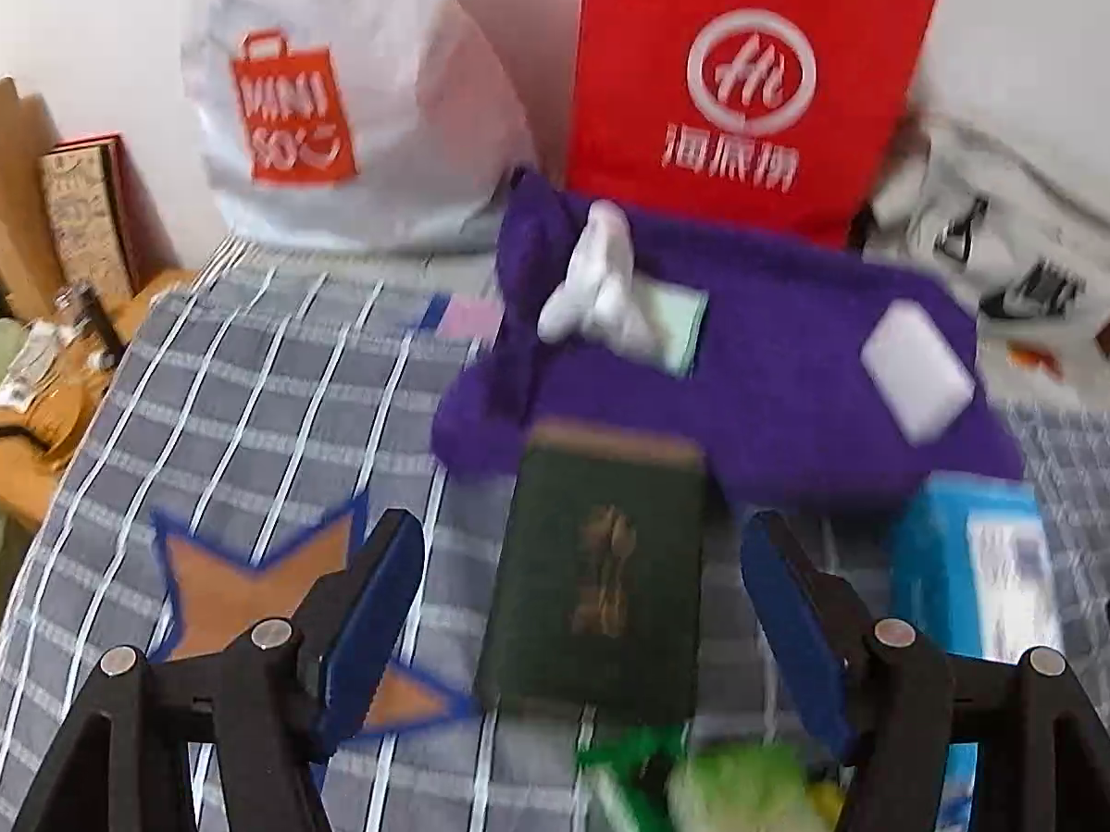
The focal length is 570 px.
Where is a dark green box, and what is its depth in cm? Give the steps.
Pixel: (602, 583)
Edge pixels: (500, 561), (700, 584)
Size in pixels = √((700 - 500)² + (584 - 561)²) = 201 px
Real size ≈ 7.6 cm
Depth = focal length · real size / size in pixels = 570 · 7.6 / 201 = 21.6 cm
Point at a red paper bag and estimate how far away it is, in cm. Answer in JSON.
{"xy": [741, 55], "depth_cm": 30.8}
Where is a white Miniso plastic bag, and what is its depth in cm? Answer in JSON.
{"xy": [333, 37], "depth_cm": 23.7}
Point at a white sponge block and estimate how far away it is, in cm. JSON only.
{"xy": [916, 370], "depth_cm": 33.8}
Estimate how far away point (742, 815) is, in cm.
15.3
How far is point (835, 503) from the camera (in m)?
0.27
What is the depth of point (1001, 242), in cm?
36.3
